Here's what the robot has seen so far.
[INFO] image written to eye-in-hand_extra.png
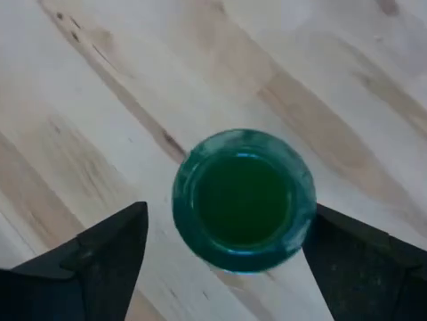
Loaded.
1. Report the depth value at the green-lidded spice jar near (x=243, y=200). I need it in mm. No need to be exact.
around 81 mm
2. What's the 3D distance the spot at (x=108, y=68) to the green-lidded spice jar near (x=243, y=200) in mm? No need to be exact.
around 172 mm
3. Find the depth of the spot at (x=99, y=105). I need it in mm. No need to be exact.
around 204 mm
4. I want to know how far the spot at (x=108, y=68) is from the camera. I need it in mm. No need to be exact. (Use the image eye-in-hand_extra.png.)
around 208 mm
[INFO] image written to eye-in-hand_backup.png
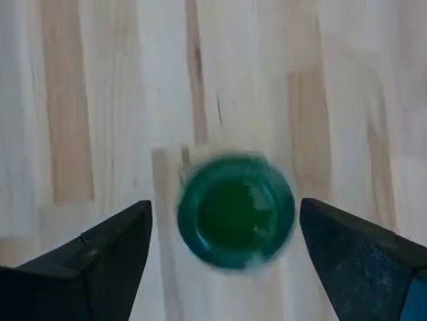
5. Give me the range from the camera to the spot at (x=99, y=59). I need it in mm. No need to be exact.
around 207 mm
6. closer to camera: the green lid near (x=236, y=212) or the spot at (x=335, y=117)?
the green lid near (x=236, y=212)
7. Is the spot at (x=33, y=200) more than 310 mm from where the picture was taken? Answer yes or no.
no
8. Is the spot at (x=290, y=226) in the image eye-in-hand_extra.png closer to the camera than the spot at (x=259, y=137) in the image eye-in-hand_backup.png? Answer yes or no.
yes
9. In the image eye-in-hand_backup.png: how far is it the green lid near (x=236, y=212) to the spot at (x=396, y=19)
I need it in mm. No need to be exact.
around 213 mm
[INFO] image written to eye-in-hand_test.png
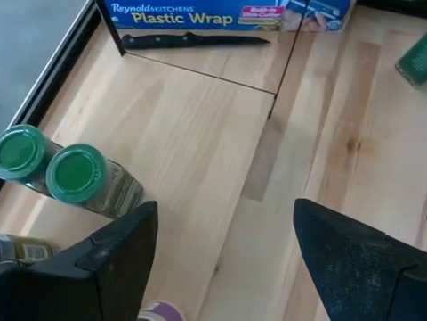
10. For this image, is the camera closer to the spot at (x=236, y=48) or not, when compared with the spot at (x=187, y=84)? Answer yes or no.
no
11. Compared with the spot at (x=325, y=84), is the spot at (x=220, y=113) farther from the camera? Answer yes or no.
no
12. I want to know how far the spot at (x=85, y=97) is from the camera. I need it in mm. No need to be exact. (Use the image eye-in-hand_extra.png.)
around 206 mm
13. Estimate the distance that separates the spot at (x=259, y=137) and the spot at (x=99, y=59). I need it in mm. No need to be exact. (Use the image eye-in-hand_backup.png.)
around 130 mm
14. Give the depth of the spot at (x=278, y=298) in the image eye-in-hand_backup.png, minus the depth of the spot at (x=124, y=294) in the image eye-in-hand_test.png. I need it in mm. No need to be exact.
141 mm
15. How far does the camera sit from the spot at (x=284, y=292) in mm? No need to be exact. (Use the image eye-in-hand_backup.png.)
around 214 mm
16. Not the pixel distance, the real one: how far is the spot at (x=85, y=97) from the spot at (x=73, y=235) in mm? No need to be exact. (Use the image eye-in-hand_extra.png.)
around 100 mm
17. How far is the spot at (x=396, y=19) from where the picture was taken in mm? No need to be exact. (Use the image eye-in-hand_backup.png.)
around 221 mm
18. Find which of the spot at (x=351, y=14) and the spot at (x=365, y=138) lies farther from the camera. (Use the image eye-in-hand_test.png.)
the spot at (x=351, y=14)
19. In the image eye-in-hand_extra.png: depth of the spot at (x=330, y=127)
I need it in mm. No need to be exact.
around 198 mm
